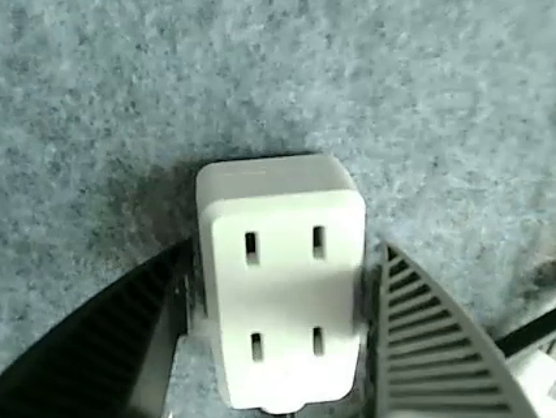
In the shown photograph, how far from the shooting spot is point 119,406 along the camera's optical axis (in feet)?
0.283

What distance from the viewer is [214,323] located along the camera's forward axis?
0.375 feet

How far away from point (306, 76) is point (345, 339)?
52 mm

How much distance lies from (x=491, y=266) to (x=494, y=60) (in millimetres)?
47

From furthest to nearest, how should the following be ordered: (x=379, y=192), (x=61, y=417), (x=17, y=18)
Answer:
1. (x=379, y=192)
2. (x=17, y=18)
3. (x=61, y=417)

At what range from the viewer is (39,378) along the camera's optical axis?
0.087 m

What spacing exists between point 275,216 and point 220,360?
0.110 ft

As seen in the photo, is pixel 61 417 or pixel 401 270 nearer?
pixel 61 417

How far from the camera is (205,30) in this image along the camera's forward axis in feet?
0.360

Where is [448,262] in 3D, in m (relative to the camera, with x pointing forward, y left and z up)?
(0.137, -0.038, -0.012)

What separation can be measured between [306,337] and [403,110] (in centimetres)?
4.9

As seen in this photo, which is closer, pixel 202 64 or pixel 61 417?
pixel 61 417

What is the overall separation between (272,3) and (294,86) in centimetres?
1.7

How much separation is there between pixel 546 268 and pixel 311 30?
0.256ft

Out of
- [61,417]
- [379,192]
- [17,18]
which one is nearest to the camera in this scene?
[61,417]

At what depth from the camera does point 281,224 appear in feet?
0.341

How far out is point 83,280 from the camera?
0.126 m

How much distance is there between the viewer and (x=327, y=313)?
0.113 m

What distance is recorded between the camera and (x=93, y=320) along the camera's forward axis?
0.329 ft

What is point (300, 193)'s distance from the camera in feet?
0.344

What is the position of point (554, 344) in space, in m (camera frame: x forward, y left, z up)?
(0.149, -0.065, -0.032)

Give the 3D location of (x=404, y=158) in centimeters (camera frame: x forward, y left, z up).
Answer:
(12.6, -2.6, 1.1)

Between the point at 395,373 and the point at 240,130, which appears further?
the point at 240,130
